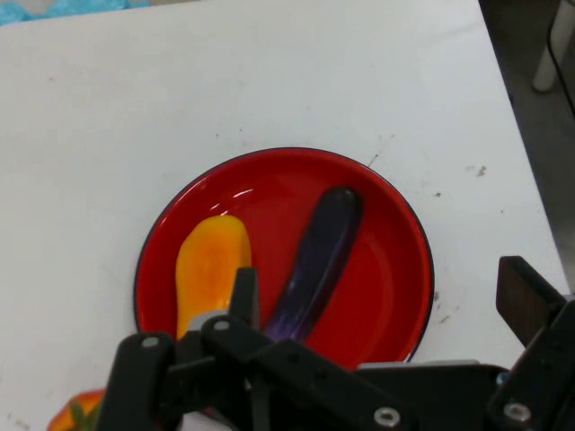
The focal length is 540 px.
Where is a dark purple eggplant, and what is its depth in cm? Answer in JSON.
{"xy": [324, 249], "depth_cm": 43.2}
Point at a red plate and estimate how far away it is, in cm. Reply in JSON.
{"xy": [374, 318], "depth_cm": 43.5}
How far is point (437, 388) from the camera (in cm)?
11.1
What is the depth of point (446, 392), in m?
0.11
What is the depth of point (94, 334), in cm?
45.3
